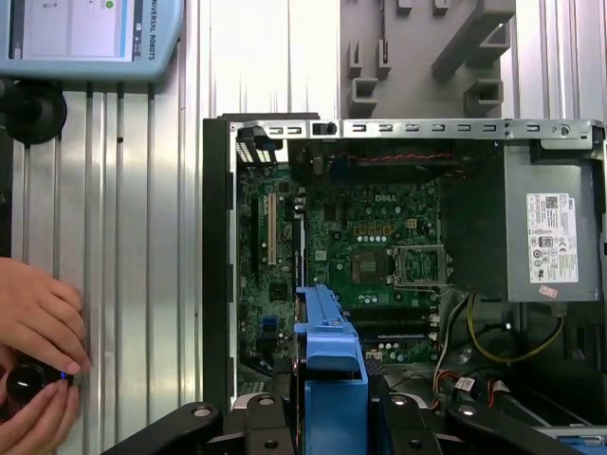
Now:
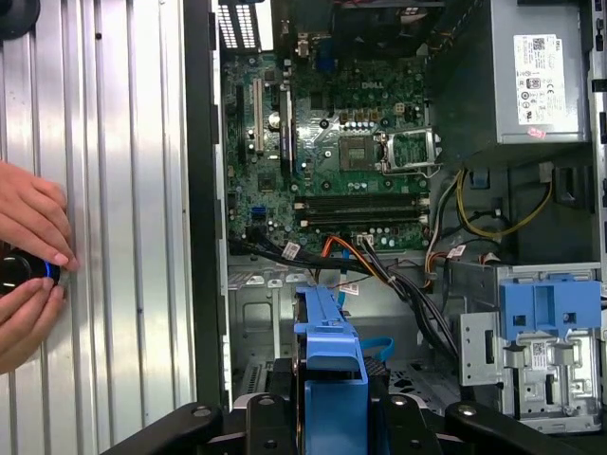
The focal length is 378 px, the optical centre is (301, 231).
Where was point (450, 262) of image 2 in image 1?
[458, 392]
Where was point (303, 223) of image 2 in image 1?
hidden
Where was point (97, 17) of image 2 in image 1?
[119, 123]
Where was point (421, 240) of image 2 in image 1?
[430, 354]
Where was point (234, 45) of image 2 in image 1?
[250, 160]
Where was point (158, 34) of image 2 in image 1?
[177, 140]
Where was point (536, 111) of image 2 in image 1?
[548, 269]
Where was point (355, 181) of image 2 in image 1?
[365, 293]
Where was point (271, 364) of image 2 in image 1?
out of view
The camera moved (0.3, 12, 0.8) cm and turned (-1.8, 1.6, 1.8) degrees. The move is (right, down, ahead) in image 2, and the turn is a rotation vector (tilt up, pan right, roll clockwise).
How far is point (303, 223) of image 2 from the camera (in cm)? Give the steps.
Same point in image 1: hidden, so can't triangulate
Depth by eye ~ 43.3 cm
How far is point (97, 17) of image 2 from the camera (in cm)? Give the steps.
Same point in image 1: (119, 123)
Lens distortion: small
With the camera's turn undone = (119, 123) rotated by (1.8, -1.6, -1.8) degrees = (100, 114)
Disparity in y = 114 - 17 = 97 px
Pixels from centre = 114 - 231 = -117 px
Depth = (focal length * move down - pixels from centre * move ahead) / disparity = (378 * 12 - (-117) * 0.8) / 97 = (4536 - (-93.6)) / 97 = 4629.6 / 97 = 47.7 cm
